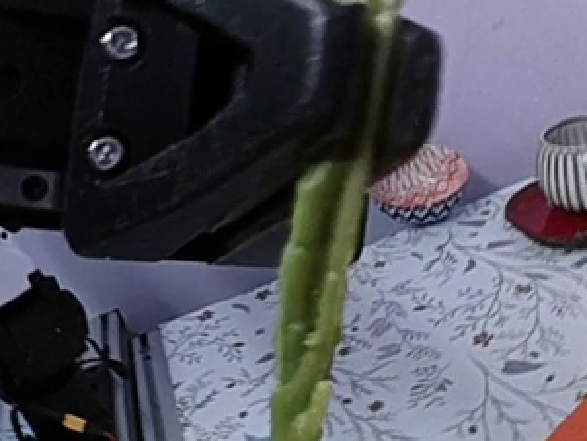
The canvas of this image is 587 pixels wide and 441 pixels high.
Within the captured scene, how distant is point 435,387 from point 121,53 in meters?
0.41

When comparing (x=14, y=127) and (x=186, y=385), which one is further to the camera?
(x=186, y=385)

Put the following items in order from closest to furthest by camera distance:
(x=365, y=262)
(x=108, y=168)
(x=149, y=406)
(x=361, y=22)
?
(x=361, y=22) < (x=108, y=168) < (x=149, y=406) < (x=365, y=262)

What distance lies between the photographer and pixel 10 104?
0.13 metres

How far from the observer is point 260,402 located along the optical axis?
0.52m

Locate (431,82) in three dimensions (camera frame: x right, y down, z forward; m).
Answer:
(0.016, -0.016, 0.075)

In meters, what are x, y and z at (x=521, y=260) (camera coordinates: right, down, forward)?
(0.214, 0.039, 0.600)

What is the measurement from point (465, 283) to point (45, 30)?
0.51 metres

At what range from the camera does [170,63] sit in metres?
0.12

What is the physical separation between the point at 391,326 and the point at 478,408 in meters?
0.14

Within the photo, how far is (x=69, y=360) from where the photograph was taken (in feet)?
1.57

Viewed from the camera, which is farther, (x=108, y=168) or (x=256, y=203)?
(x=108, y=168)

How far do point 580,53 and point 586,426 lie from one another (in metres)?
0.57

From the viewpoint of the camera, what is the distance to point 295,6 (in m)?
0.08

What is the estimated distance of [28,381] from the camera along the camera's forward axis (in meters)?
0.46

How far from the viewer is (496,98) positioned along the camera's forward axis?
786mm

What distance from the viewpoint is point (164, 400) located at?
0.55 meters

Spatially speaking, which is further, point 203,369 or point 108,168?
point 203,369

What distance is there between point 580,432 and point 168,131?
36.8 centimetres

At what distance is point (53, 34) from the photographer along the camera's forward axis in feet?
0.43

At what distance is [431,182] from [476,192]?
0.302 ft

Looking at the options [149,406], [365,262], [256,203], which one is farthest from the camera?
[365,262]

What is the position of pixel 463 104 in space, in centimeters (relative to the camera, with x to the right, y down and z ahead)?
(20.5, -13.9, 77.5)
